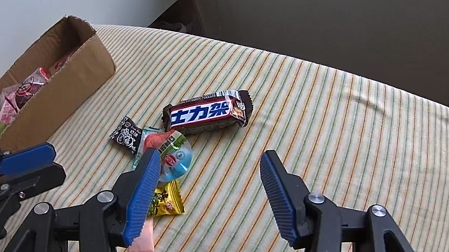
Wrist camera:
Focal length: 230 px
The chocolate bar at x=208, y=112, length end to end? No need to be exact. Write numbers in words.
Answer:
eight centimetres
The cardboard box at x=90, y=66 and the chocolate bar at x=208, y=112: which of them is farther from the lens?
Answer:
the cardboard box
